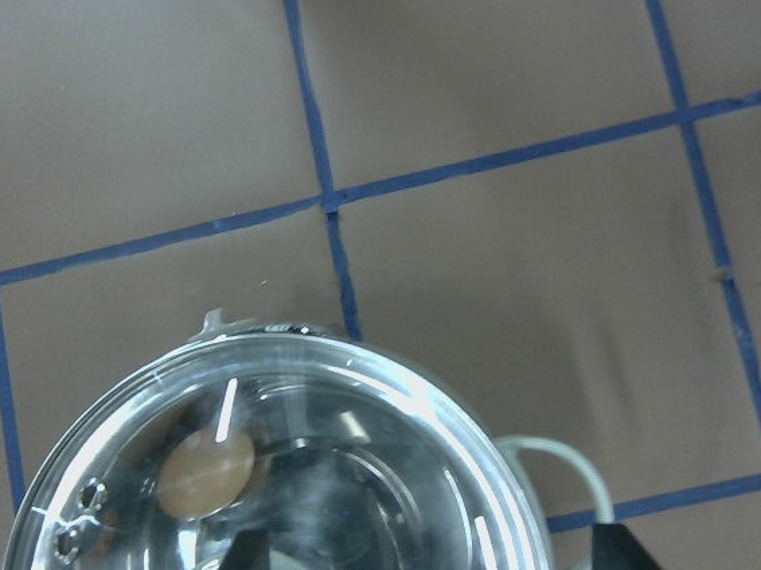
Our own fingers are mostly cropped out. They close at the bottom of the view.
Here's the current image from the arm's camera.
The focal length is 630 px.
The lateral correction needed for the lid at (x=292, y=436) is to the left.
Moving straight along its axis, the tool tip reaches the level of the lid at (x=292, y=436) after 20.1 centimetres.
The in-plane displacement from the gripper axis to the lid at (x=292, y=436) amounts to 6.4 centimetres left and 3.1 centimetres down.
